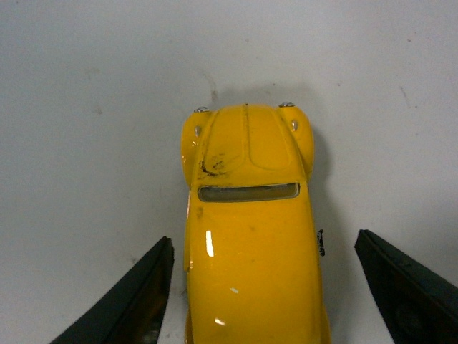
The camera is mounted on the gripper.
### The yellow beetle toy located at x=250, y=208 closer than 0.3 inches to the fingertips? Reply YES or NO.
NO.

